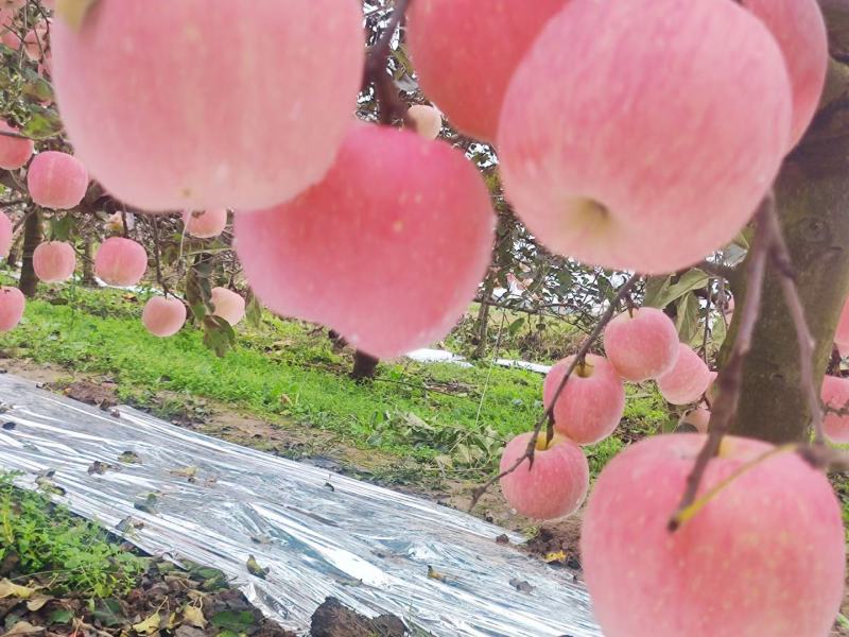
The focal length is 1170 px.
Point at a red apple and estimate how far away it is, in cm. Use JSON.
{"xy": [377, 243], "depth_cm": 43.1}
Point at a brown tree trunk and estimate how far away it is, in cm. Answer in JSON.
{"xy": [28, 253], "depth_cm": 185.6}
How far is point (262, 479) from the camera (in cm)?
202.5
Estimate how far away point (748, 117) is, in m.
0.394
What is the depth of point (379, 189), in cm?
42.8
